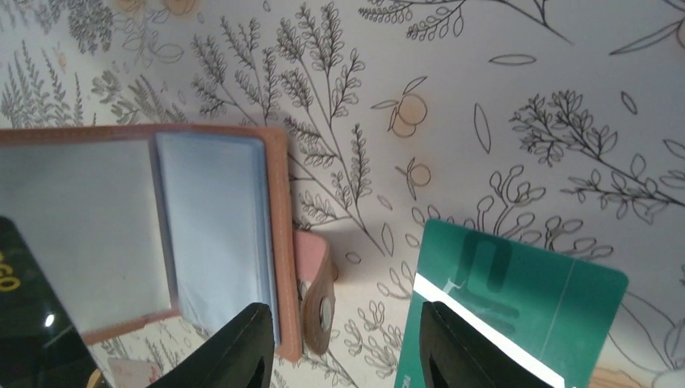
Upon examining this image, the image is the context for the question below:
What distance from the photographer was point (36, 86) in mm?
242

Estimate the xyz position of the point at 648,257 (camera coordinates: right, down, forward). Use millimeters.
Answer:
(74, 15, 84)

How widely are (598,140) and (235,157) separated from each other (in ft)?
0.384

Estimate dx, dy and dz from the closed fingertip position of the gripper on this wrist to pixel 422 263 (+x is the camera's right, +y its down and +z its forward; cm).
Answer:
(2.4, -1.2, 2.0)

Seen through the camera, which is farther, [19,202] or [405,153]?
[19,202]

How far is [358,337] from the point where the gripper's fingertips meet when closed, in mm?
48

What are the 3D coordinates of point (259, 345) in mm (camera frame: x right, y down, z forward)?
(-20, 35, 83)

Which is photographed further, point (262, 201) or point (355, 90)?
point (262, 201)

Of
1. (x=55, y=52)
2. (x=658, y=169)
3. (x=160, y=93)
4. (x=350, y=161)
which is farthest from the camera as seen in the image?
(x=55, y=52)

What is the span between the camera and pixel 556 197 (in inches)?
3.60

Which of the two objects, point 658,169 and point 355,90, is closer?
point 658,169

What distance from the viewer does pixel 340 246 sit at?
132 millimetres

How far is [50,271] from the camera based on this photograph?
145mm

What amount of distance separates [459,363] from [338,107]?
0.086m

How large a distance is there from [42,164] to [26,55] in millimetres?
170

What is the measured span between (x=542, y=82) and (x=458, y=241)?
5.0cm

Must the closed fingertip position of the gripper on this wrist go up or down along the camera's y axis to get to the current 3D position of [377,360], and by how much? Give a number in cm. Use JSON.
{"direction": "down", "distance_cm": 3.0}

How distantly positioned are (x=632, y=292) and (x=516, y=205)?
0.113 feet

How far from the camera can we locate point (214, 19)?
14.1cm

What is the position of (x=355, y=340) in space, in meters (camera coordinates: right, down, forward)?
(0.005, 0.058, 0.139)

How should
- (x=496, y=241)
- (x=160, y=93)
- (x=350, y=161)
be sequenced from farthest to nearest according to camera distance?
(x=160, y=93), (x=350, y=161), (x=496, y=241)

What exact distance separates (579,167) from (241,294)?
5.18 inches

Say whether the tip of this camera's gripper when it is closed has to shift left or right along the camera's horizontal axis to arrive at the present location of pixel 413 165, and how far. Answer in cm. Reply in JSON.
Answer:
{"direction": "right", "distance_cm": 2.0}

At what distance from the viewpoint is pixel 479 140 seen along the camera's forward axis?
98 mm

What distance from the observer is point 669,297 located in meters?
0.084

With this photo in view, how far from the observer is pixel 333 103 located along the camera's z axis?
121 millimetres

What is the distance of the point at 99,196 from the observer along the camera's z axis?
0.150 m
